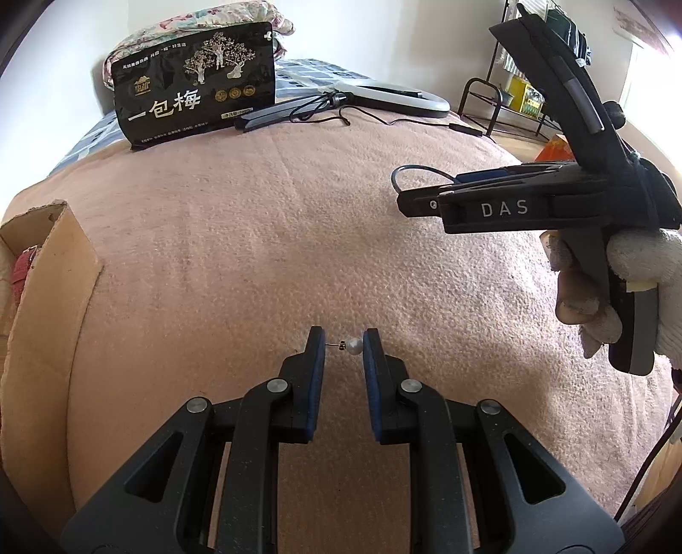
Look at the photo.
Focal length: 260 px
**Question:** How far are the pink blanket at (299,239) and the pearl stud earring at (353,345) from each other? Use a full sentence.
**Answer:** Measured in 3D, the distance from the pink blanket at (299,239) to the pearl stud earring at (353,345) is 8.7 cm.

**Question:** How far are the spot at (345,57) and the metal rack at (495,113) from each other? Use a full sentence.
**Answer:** Measured in 3D, the distance from the spot at (345,57) to the metal rack at (495,113) is 103.8 cm.

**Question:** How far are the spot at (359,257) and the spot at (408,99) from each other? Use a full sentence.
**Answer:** Measured in 3D, the distance from the spot at (359,257) to the spot at (408,99) is 38.2 cm.

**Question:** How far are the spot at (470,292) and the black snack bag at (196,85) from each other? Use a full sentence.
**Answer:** Measured in 3D, the distance from the spot at (470,292) to the black snack bag at (196,85) is 39.3 cm.

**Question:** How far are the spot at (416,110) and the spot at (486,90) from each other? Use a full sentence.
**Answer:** Measured in 3D, the distance from the spot at (416,110) to the spot at (486,90) is 181.6 cm.

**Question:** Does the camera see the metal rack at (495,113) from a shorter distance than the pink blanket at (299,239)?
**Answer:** Nope

